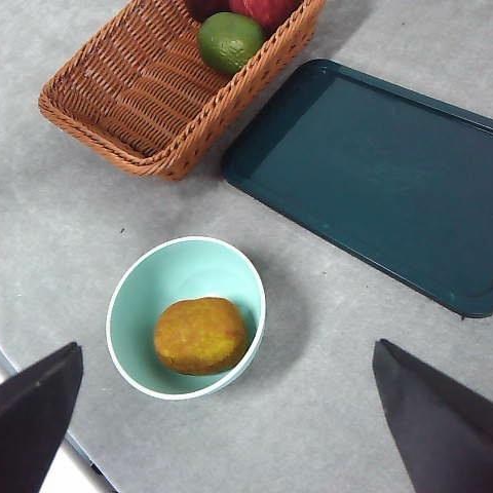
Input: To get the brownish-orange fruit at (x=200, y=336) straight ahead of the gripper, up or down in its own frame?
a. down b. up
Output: a. down
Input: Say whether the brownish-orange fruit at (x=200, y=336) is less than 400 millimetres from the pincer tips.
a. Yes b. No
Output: a. Yes
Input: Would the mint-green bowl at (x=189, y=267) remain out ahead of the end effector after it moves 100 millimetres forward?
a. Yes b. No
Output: a. Yes
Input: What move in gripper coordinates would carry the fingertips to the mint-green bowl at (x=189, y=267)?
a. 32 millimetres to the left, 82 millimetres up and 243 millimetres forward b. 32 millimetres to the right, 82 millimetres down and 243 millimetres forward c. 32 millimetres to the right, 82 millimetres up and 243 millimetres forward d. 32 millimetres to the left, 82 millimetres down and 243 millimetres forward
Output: d. 32 millimetres to the left, 82 millimetres down and 243 millimetres forward
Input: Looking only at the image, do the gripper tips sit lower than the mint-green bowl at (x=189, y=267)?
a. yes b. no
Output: a. yes
